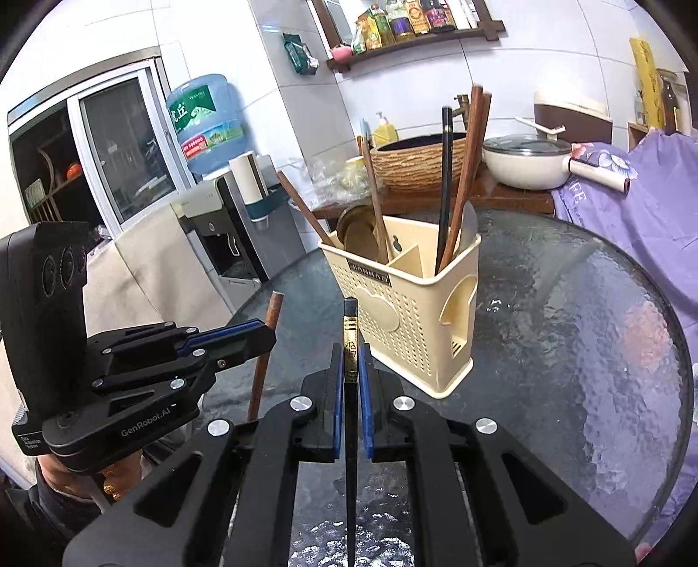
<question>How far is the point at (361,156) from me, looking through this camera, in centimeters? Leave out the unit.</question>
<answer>116.8</answer>
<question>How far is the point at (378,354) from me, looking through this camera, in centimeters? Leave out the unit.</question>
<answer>32.0</answer>
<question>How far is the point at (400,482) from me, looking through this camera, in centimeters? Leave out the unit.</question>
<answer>18.9</answer>
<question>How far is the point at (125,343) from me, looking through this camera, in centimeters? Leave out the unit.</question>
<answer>12.5</answer>
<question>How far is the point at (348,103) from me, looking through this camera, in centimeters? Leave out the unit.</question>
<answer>105.2</answer>
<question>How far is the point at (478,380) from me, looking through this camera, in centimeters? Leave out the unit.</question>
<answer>25.1</answer>
